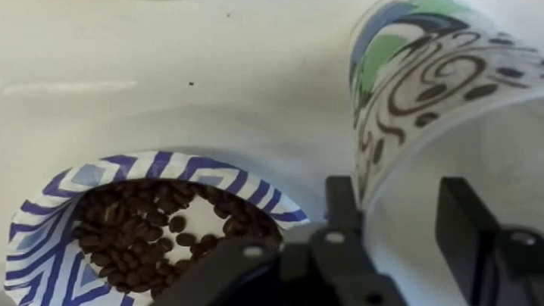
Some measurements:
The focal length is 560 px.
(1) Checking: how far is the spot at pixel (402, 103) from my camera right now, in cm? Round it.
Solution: Estimated at 15cm.
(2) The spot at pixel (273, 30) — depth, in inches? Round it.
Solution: Somewhere near 9in.
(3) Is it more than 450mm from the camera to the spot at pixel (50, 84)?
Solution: No
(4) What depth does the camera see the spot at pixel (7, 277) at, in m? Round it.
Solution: 0.26m from the camera.
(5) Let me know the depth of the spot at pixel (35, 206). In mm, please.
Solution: The spot at pixel (35, 206) sits about 240mm away.
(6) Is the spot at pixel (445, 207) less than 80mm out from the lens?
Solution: No
